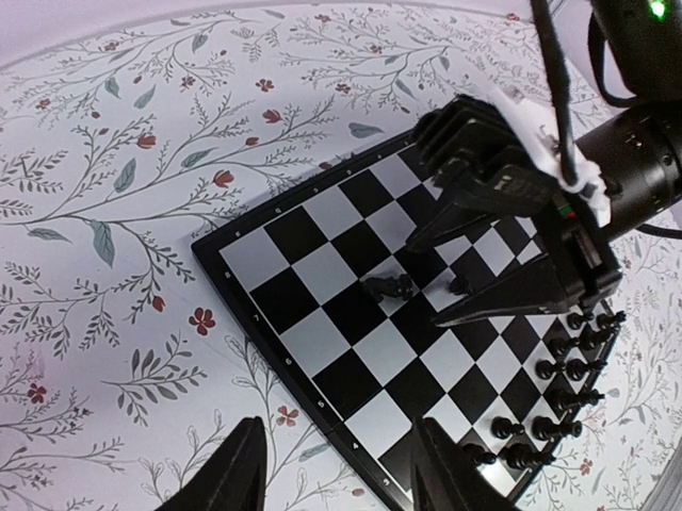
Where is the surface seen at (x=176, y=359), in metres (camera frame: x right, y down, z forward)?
(-0.099, 0.067, 0.202)

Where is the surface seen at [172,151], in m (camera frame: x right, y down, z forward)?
(-0.128, -0.076, 0.253)

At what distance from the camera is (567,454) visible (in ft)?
0.786

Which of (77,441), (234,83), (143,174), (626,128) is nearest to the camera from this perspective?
(626,128)

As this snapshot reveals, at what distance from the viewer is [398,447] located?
19.9 cm

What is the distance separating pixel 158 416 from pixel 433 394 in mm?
173

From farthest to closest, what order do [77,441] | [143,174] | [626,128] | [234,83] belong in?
[234,83] > [143,174] > [77,441] > [626,128]

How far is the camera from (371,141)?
306 millimetres

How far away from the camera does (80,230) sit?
0.213m

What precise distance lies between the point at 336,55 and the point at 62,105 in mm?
273

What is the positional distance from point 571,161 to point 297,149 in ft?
0.726

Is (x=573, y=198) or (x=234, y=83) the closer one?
(x=573, y=198)

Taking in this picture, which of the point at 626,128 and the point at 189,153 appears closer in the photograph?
the point at 626,128

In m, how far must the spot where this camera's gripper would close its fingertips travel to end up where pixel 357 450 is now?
0.120

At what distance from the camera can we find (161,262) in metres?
0.222

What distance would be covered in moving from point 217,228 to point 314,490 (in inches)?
6.97

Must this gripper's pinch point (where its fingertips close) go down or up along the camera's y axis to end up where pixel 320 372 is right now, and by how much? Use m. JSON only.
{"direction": "down", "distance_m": 0.020}

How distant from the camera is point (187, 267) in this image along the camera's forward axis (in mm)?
225

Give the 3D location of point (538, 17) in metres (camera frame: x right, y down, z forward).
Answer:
(0.064, -0.075, 0.088)

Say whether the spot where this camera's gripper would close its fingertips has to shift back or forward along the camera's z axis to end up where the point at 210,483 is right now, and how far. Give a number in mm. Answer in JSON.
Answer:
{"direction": "back", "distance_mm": 34}

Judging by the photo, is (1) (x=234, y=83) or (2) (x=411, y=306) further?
(1) (x=234, y=83)

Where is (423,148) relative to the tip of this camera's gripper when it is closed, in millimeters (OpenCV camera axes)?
(27, -85, 19)

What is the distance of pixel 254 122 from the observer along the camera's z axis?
28.2cm

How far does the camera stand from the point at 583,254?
0.137 meters

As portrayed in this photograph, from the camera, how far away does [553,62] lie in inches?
3.45

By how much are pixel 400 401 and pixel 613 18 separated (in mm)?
234

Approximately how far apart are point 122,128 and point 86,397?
0.675ft
